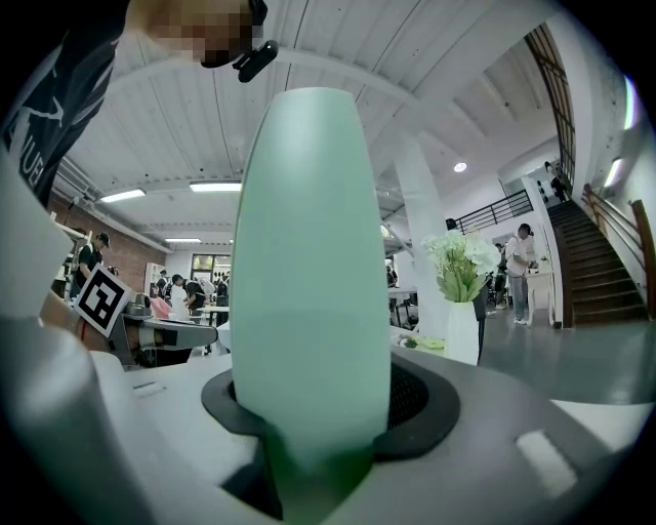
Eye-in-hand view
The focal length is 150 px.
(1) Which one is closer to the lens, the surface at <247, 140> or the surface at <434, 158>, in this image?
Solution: surface at <247, 140>
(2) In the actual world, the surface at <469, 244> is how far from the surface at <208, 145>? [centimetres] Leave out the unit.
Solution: 274
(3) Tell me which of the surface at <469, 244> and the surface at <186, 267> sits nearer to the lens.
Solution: surface at <469, 244>
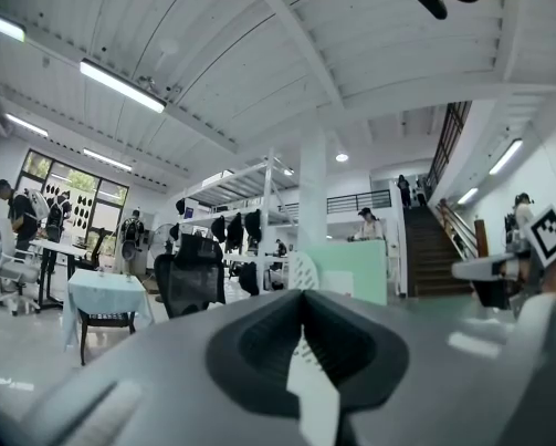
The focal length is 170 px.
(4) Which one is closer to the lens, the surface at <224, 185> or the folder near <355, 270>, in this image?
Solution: folder near <355, 270>
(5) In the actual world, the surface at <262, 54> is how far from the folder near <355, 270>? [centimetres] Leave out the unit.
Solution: 203
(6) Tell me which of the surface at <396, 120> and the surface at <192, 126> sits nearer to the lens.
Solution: surface at <192, 126>
